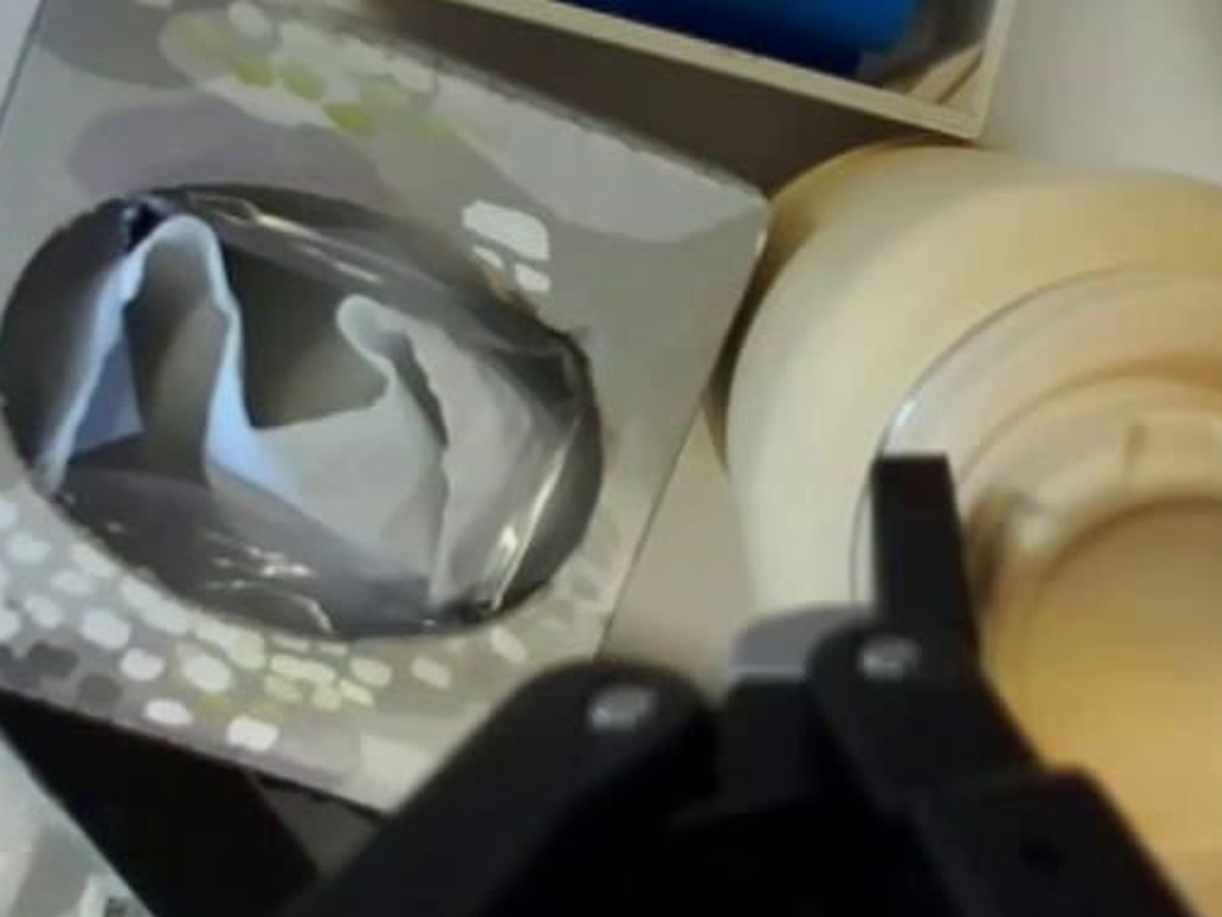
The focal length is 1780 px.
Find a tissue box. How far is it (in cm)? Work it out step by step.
Position in the image: (335, 303)
Endpoints: (177, 740), (425, 55)
Size in the image = √((425 − 177)² + (740 − 55)²) = 729 px
Real size ≈ 11.5 cm
Distance = focal length × real size / size in the image = 1780 × 11.5 / 729 = 28.1 cm
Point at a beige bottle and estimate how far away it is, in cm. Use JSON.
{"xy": [1078, 327], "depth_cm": 17.9}
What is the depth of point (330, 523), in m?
0.266
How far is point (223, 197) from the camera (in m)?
0.269
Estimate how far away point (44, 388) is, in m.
0.269
